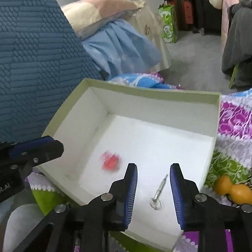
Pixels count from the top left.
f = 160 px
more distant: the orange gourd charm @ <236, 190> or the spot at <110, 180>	The spot at <110, 180>
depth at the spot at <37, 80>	27.3 centimetres
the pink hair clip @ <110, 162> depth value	28.3 centimetres
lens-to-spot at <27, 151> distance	12.5 centimetres
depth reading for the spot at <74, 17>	33.0 centimetres
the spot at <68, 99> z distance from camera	26.9 centimetres
